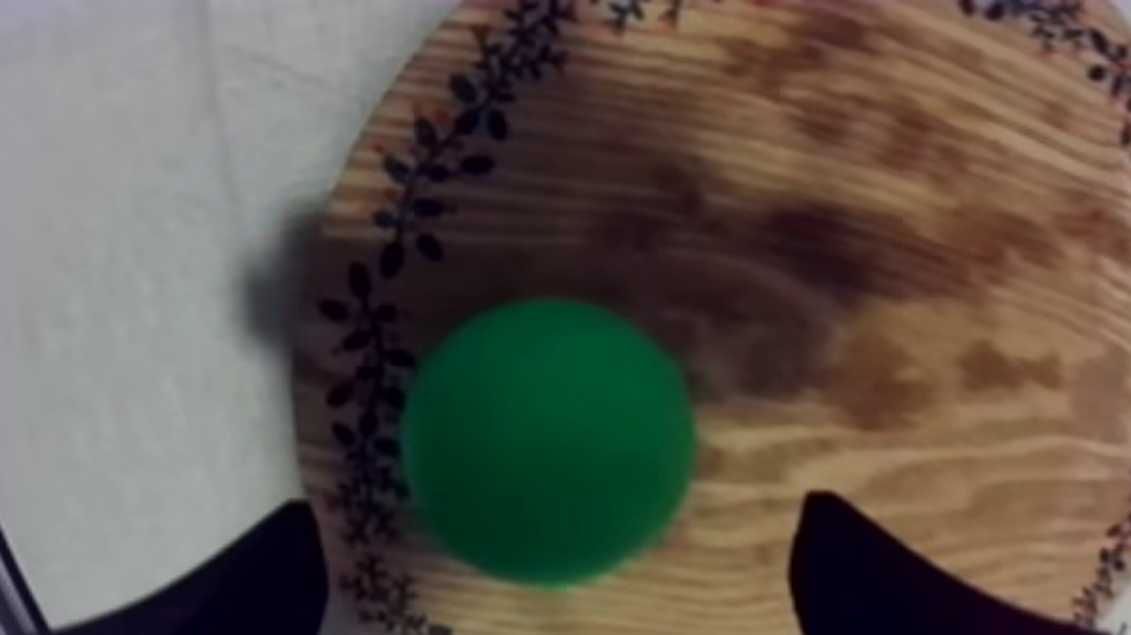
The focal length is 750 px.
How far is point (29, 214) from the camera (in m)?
0.165
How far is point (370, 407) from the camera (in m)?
0.182
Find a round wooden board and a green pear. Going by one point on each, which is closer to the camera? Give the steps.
Round wooden board: pixel (882, 250), depth ~ 18.6 cm
Green pear: pixel (546, 441), depth ~ 14.2 cm
Depths: 14.2 < 18.6
Answer: green pear
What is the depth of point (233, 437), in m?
0.190
